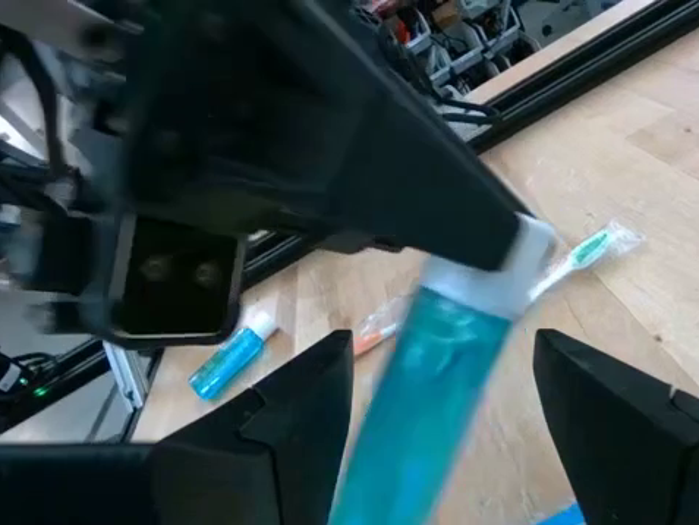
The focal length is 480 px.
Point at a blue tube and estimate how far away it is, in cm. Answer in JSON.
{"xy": [452, 338], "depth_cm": 9.0}
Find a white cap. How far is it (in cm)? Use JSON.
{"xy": [260, 323], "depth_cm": 44.0}
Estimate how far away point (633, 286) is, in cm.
27.8
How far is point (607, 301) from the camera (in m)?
0.28
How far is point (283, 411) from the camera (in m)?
0.07
